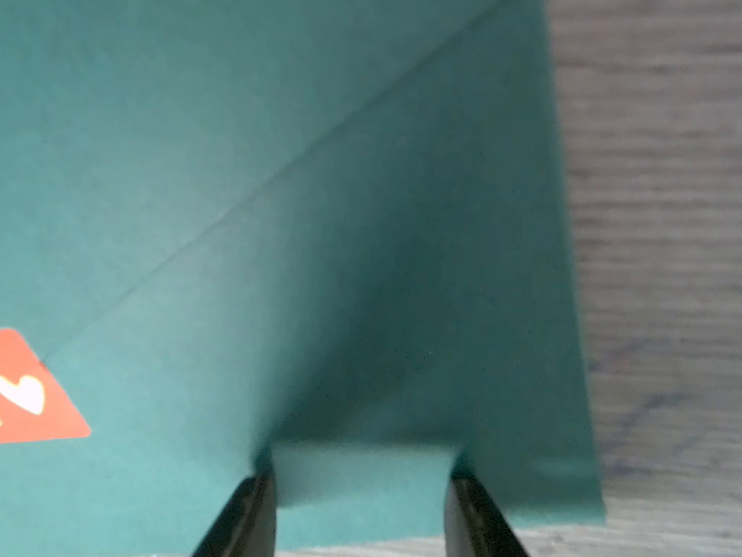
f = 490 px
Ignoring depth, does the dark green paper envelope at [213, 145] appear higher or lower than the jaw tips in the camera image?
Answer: Higher.
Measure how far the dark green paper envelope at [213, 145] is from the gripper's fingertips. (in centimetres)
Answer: 7.1cm.
